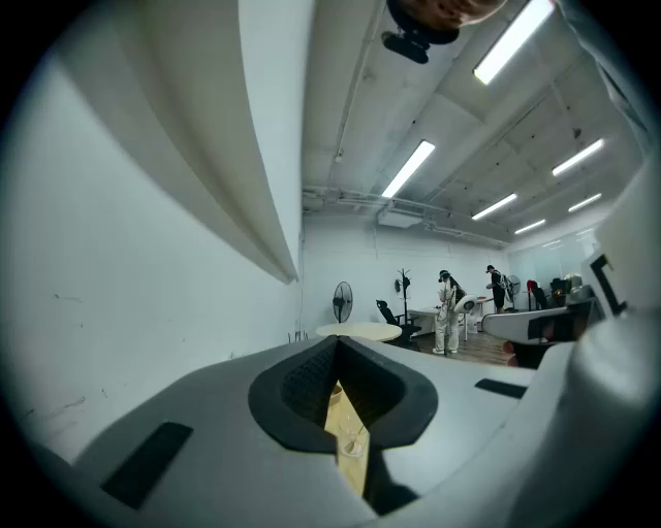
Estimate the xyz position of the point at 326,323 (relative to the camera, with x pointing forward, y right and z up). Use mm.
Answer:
(3110, -106, -1283)

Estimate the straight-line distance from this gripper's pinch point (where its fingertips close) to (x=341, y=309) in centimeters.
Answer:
296.3

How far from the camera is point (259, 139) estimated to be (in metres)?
0.279

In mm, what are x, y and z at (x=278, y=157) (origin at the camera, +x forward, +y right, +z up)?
(497, -199, 389)

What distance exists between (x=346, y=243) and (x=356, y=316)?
5.488 feet

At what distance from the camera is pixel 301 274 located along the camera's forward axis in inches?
128.59

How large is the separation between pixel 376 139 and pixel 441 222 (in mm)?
3440

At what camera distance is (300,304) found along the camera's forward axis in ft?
10.004

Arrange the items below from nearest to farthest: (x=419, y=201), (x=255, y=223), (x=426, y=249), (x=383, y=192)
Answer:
(x=255, y=223), (x=383, y=192), (x=419, y=201), (x=426, y=249)

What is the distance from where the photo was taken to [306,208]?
3496mm

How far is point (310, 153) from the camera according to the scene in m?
1.942

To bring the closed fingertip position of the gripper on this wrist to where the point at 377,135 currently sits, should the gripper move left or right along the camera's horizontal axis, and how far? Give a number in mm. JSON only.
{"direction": "right", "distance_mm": 627}

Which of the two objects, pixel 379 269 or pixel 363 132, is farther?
pixel 379 269

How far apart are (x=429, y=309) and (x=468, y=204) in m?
3.243

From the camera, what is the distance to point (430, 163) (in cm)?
230.7

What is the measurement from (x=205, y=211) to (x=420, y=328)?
10.906 feet

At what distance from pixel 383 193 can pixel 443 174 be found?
1.466m

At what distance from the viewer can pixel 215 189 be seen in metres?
0.368

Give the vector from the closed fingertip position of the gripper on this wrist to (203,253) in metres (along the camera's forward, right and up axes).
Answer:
(0.242, -0.354, 0.077)

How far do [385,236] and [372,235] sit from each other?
15.17 inches

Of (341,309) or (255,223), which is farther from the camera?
(341,309)

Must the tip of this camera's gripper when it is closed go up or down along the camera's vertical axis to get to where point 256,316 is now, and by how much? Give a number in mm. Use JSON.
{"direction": "down", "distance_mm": 268}

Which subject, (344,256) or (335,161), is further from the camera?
(344,256)

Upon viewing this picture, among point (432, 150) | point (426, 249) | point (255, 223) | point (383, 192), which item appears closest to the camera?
point (255, 223)

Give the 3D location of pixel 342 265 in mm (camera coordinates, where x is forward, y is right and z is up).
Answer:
(3499, 235, -82)

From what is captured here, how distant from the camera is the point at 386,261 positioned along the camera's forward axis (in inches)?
146.68

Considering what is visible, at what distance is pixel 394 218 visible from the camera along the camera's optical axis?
11.198 feet
